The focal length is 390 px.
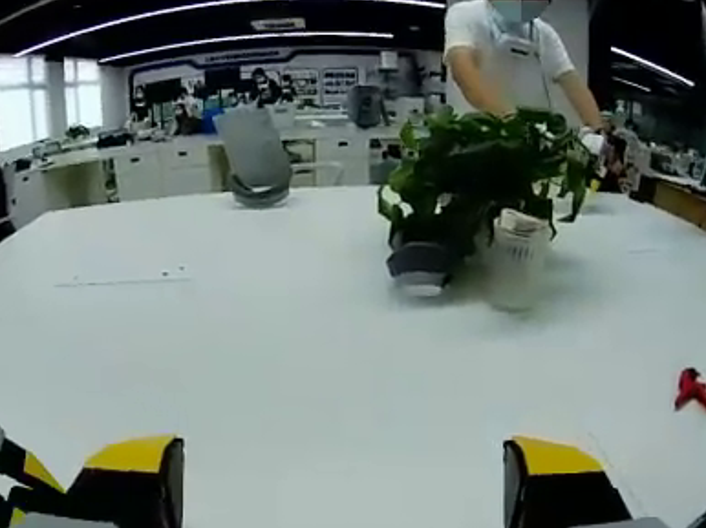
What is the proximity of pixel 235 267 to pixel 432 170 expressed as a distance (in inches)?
14.38

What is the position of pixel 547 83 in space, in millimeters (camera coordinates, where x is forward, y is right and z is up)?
(1124, 685, 636)

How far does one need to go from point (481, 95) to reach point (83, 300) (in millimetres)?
1114

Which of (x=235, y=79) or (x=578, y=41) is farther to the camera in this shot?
(x=235, y=79)

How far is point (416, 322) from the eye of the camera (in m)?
0.497

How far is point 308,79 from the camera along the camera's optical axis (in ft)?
15.236

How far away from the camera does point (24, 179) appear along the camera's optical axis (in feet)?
7.249

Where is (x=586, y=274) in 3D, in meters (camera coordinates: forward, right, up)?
(0.628, 0.435, -0.019)

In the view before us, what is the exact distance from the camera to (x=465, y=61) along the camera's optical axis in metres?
1.037

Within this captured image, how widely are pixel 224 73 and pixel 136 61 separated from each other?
5.211ft

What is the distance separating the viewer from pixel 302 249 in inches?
28.48

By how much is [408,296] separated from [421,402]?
21.5 cm

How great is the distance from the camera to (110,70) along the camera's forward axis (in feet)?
14.593

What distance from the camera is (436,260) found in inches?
21.03

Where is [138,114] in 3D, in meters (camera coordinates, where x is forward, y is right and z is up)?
(4.256, -2.822, 1.996)

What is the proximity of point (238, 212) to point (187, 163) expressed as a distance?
1835mm

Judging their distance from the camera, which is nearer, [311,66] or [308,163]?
[308,163]

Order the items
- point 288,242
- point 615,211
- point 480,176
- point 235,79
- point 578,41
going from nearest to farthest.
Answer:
point 480,176 → point 288,242 → point 615,211 → point 578,41 → point 235,79

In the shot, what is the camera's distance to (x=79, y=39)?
360.3cm

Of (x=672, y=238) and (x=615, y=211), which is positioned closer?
(x=672, y=238)

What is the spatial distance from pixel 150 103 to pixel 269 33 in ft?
6.081

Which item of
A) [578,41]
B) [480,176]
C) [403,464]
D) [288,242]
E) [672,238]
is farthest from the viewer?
[578,41]

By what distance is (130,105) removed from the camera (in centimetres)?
462.3
